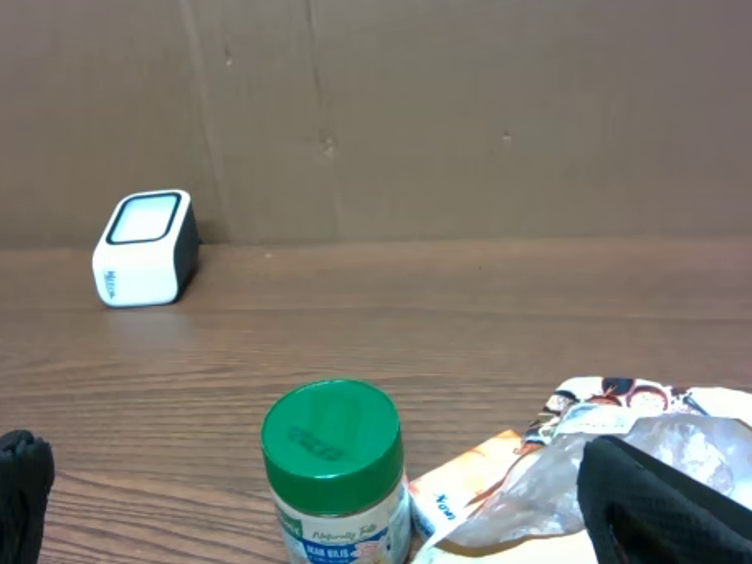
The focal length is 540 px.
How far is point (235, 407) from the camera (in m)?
0.401
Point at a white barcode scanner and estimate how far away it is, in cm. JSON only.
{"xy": [146, 245], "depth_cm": 55.6}
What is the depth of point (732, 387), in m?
0.353
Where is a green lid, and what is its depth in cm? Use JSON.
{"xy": [331, 463], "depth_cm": 23.1}
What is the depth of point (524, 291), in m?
0.501
